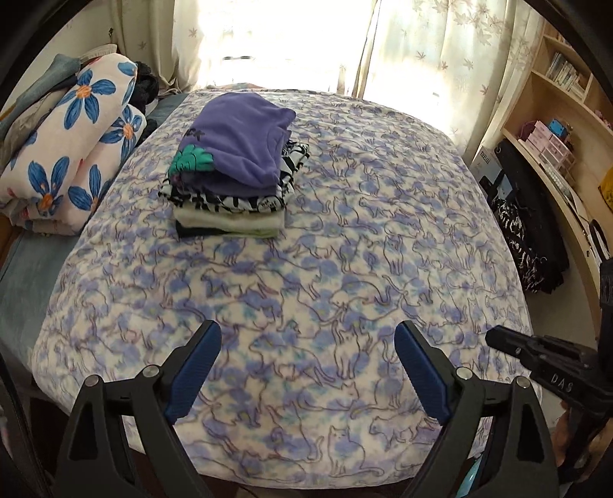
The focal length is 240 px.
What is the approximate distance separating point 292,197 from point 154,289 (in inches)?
16.67

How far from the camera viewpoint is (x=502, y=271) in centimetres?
56.7

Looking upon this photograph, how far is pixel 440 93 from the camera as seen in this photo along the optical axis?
3.119ft

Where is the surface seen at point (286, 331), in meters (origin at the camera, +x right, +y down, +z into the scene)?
(-0.035, 0.137, 0.440)

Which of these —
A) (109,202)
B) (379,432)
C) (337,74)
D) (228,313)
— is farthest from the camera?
(337,74)

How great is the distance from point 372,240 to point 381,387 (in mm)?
352

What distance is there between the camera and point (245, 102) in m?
0.450

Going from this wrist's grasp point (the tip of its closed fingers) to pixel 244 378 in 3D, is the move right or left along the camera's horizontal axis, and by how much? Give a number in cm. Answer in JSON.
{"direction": "left", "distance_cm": 10.9}

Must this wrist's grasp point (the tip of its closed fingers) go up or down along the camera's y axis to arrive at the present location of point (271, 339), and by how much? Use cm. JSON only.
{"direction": "down", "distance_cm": 11.6}

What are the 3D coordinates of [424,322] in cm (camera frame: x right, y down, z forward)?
(27.6, 14.5, 48.3)

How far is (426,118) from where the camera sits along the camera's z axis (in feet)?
3.563

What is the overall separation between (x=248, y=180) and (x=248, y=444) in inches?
18.52

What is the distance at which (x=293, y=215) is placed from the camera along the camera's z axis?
0.598m

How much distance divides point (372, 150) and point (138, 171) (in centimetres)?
83.5

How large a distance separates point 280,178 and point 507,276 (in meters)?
0.754

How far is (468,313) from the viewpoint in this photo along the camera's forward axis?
0.498 metres

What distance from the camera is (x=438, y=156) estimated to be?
839 millimetres

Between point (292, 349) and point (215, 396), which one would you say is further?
point (292, 349)

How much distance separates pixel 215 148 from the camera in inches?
15.29

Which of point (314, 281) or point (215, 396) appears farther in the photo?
point (314, 281)

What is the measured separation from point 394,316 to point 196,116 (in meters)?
1.051

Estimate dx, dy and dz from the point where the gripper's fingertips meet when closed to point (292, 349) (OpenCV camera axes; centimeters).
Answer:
(-2.2, 13.3, 29.1)

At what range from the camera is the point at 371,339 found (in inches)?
17.67

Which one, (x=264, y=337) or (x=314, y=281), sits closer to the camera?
(x=264, y=337)

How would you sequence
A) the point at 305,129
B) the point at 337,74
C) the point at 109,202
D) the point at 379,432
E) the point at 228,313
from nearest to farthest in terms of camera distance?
the point at 379,432, the point at 228,313, the point at 109,202, the point at 305,129, the point at 337,74

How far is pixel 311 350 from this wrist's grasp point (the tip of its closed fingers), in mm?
324

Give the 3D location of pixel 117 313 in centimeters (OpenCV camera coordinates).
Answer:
(-41.4, 11.9, 39.3)
